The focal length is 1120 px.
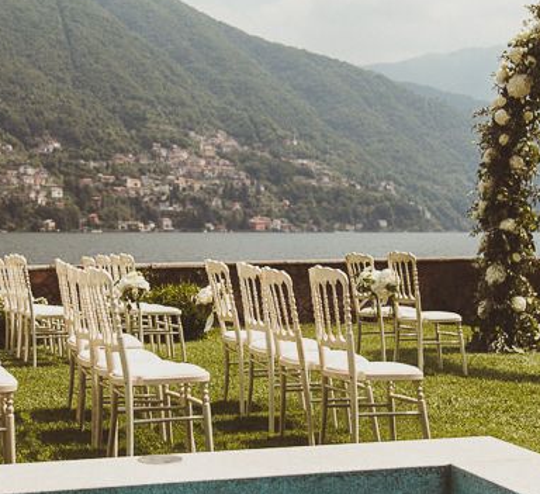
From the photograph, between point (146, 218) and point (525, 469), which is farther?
point (146, 218)

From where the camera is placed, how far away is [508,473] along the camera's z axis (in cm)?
408

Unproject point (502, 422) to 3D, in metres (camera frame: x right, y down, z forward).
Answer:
(1.43, 1.08, 6.89)

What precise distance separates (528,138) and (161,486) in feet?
25.6

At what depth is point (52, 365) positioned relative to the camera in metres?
9.95

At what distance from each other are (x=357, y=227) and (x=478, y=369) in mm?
66475

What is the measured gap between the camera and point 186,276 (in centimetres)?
1353

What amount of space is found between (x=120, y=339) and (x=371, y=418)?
7.25 ft

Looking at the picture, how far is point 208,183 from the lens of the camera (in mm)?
69821

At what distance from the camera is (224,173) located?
234ft

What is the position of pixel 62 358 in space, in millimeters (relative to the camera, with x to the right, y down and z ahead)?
(-1862, 992, 10376)

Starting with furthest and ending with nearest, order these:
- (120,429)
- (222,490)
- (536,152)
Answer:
(536,152) > (120,429) > (222,490)

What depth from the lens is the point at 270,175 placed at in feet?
243

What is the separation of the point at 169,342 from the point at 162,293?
242cm

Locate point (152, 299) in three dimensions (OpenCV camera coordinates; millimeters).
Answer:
(-1246, 548, 12153)

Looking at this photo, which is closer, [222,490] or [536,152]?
[222,490]

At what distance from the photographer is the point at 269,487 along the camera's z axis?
4047 millimetres

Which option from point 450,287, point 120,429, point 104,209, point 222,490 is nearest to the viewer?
point 222,490

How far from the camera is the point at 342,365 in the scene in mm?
6201

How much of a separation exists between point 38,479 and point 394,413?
8.42 ft

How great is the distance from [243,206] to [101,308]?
6518 cm

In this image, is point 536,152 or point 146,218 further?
point 146,218

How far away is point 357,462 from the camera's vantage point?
425 centimetres
